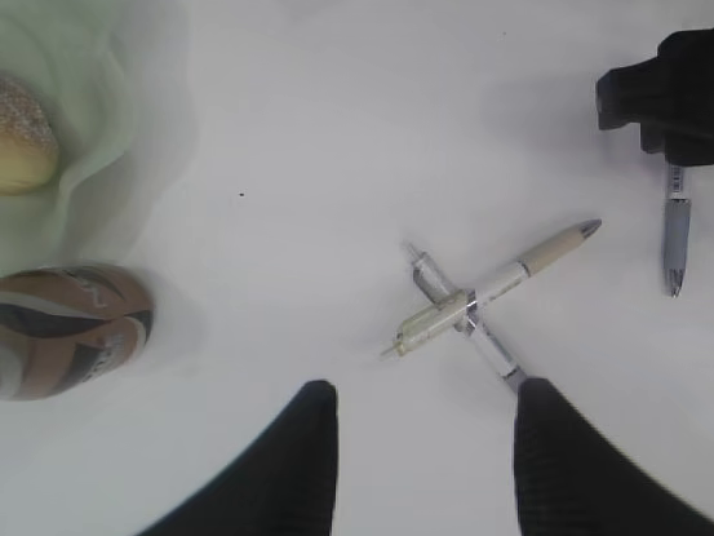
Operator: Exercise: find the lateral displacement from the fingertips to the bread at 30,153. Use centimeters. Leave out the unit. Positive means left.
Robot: 19.1
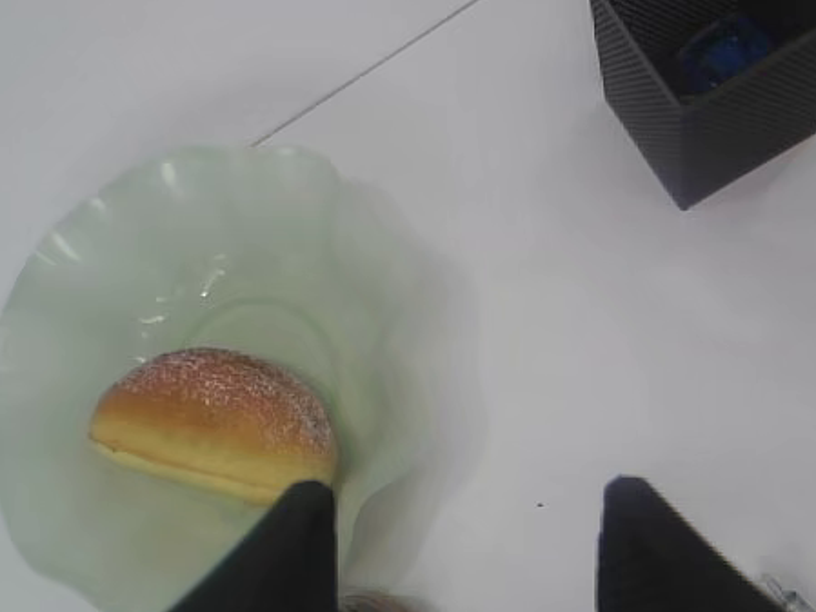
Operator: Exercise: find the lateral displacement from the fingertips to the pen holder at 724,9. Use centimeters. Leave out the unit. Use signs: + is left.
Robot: -12.1
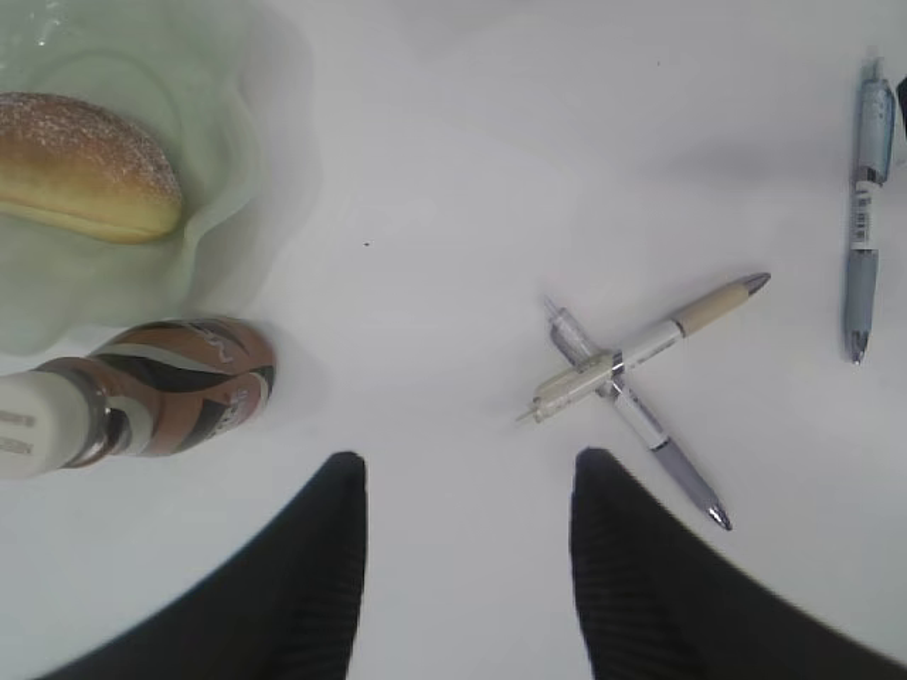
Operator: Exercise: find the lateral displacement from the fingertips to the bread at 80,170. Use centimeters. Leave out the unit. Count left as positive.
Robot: 17.0
